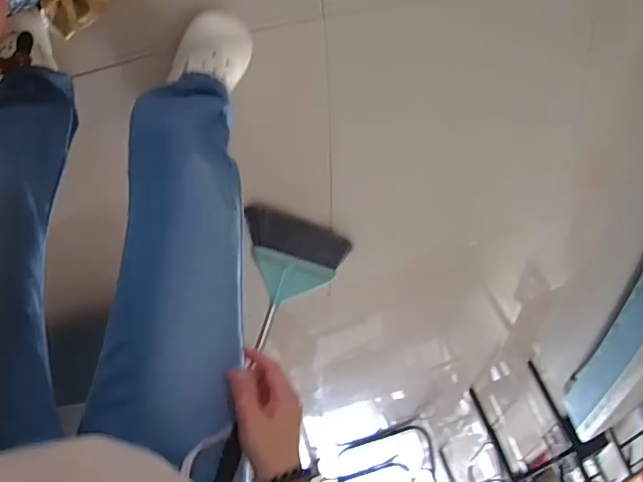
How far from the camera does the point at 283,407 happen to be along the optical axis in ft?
1.515

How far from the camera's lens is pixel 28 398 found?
0.438 meters

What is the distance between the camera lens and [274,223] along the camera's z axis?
3.820 feet

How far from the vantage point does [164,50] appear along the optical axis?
2.809ft

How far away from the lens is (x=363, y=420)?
2.457 metres

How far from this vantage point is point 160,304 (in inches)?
20.22

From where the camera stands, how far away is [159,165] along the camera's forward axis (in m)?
0.627

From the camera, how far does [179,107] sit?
28.18 inches

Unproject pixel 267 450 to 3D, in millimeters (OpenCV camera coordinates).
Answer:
(-36, 170, 433)

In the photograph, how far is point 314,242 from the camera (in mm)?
1251

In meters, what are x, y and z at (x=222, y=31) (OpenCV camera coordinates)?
(-0.139, -0.321, 0.805)

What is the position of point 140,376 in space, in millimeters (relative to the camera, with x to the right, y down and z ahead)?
(-163, 127, 485)
